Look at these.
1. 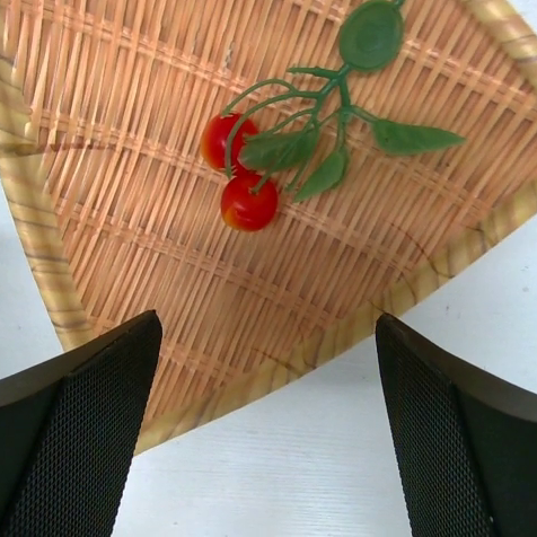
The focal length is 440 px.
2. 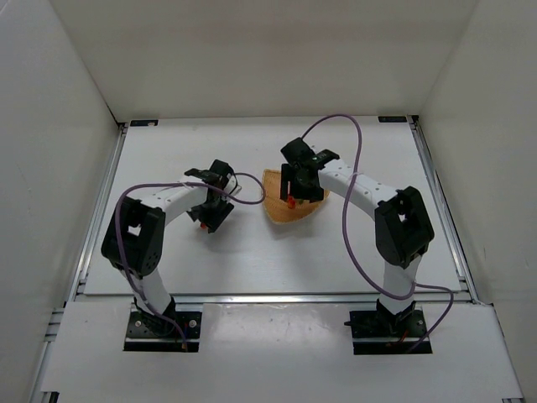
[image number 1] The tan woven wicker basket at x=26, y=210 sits 11.0 centimetres from the gripper's fingertips.
